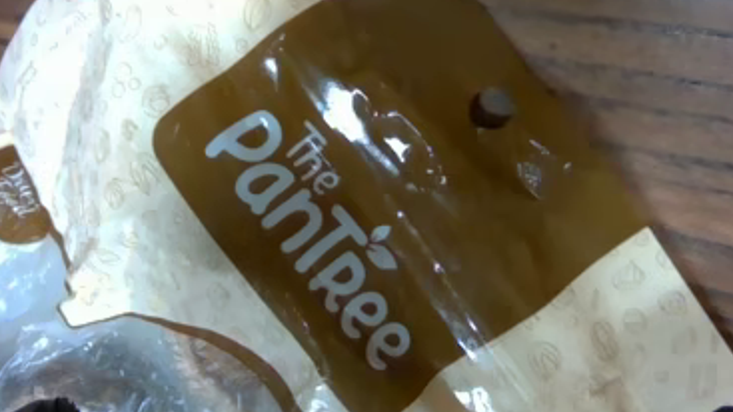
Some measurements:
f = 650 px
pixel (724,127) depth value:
11.4 cm
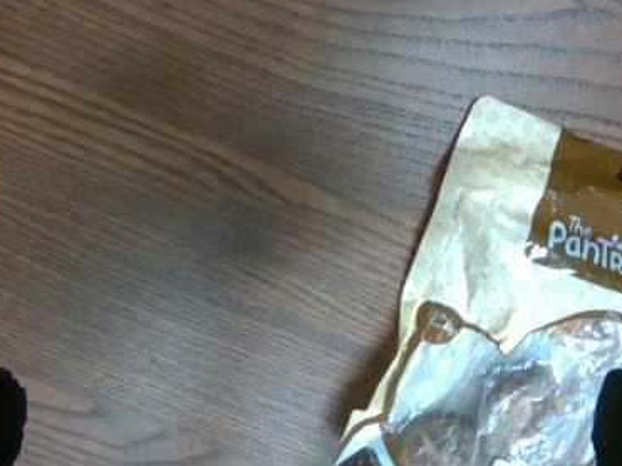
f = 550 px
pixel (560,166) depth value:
25.5 cm
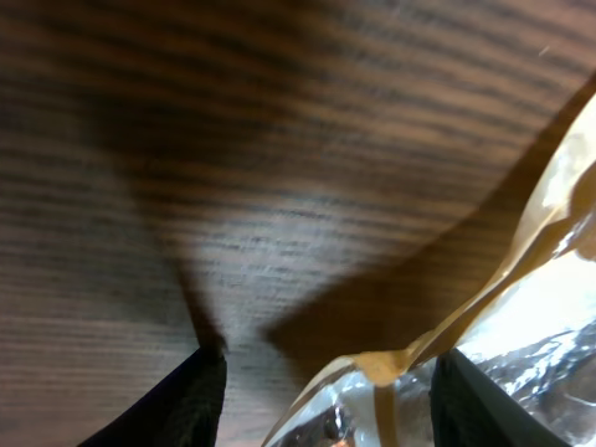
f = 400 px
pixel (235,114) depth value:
6.2 cm
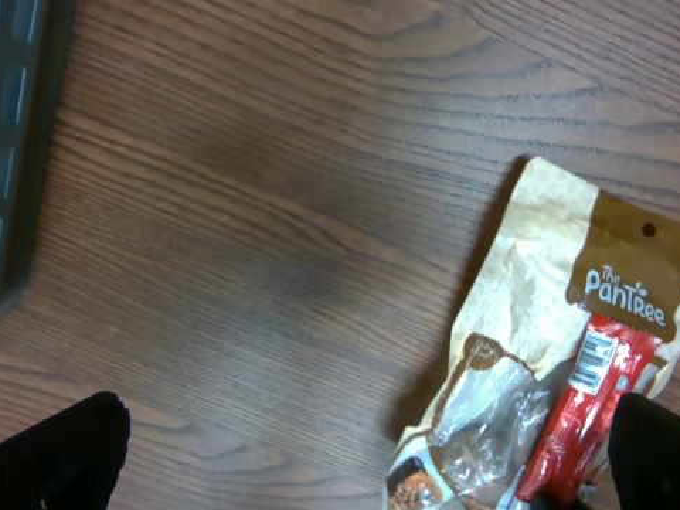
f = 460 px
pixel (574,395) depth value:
24.9 cm
